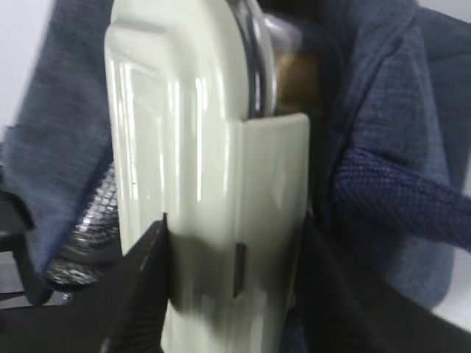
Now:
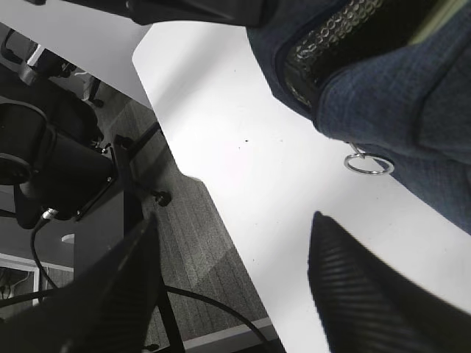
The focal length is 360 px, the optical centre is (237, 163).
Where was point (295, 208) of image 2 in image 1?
out of view
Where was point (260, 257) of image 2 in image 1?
out of view
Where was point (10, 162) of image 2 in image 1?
out of view
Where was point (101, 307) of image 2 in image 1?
on the gripper
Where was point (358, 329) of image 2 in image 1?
on the gripper
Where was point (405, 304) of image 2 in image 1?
on the gripper
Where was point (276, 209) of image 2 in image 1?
out of view
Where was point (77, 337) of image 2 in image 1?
on the gripper
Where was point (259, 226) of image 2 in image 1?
out of view
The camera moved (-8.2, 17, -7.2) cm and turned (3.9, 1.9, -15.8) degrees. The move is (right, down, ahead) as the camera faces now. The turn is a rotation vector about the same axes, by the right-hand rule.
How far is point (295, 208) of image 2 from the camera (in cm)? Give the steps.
Match in image 1: out of view, so can't triangulate
Depth by eye ≈ 33.0 cm
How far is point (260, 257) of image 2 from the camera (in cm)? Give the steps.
Match in image 1: out of view, so can't triangulate
Depth by eye ≈ 33.4 cm
